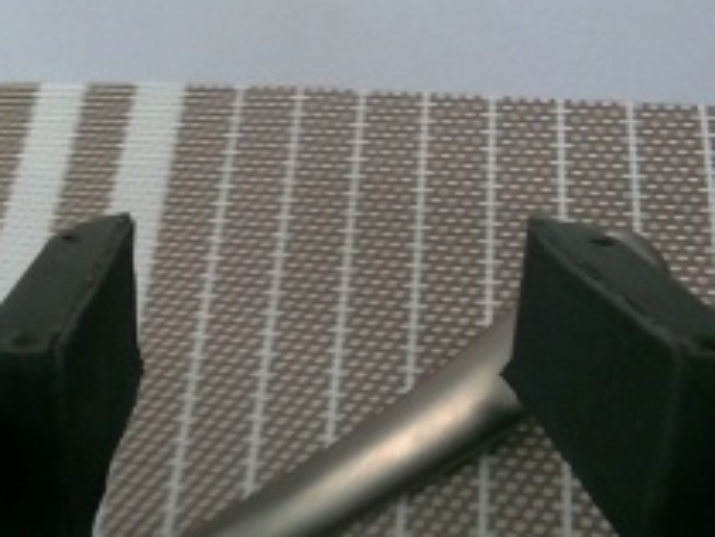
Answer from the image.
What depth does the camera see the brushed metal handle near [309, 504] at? Its depth is about 121 millimeters.
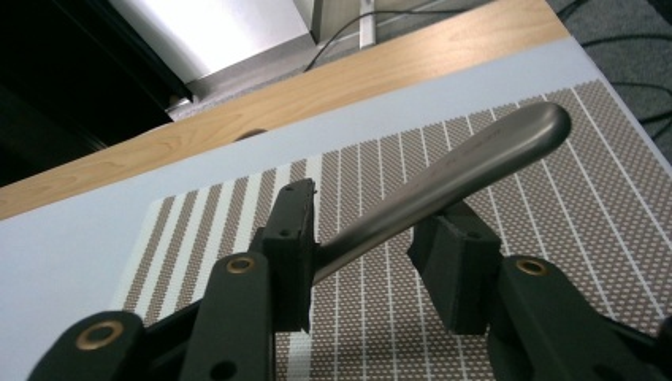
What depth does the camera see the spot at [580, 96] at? Its depth is about 170 millimeters.
